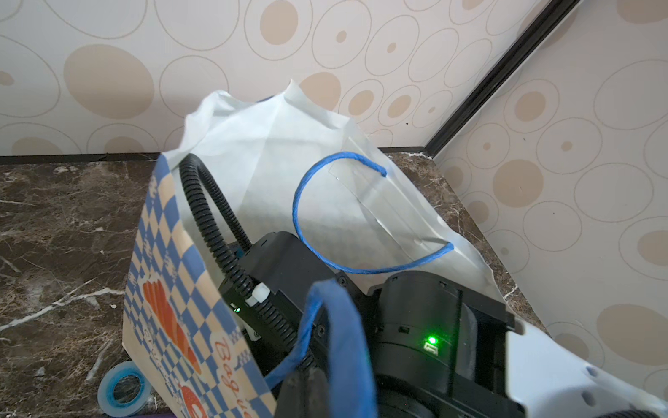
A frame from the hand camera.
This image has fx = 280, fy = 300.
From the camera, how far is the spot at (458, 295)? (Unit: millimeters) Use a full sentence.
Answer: The spot at (458, 295) sits 169 millimeters from the camera.
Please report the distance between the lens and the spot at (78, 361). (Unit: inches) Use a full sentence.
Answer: The spot at (78, 361) is at a depth of 10.6 inches.
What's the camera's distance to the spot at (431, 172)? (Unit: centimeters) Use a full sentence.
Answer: The distance between the lens and the spot at (431, 172) is 77.5 centimeters.
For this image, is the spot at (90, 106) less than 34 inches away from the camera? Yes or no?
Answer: Yes.
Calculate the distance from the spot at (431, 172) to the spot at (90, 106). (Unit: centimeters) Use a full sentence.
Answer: The spot at (90, 106) lies at a distance from the spot at (431, 172) of about 72.0 centimeters.
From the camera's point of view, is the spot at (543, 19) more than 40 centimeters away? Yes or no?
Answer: Yes.
